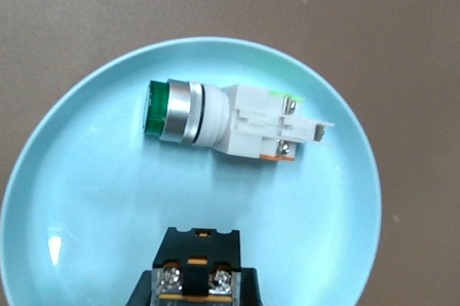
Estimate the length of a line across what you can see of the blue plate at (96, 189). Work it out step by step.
Real span ≈ 17.6 cm
Edges: (6, 191), (378, 182)
Span in the image = √((378 − 6)² + (191 − 182)²) = 372 px
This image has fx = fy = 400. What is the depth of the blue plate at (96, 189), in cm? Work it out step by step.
Distance = focal length × real span ÷ span in the image = 400 × 17.6 ÷ 372 = 18.9 cm
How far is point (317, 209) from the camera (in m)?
0.217
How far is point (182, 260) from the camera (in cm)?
13.7
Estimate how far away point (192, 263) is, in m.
0.135
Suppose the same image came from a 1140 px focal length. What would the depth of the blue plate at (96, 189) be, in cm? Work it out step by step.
Distance = focal length × real span ÷ span in the image = 1140 × 17.6 ÷ 372 = 53.9 cm
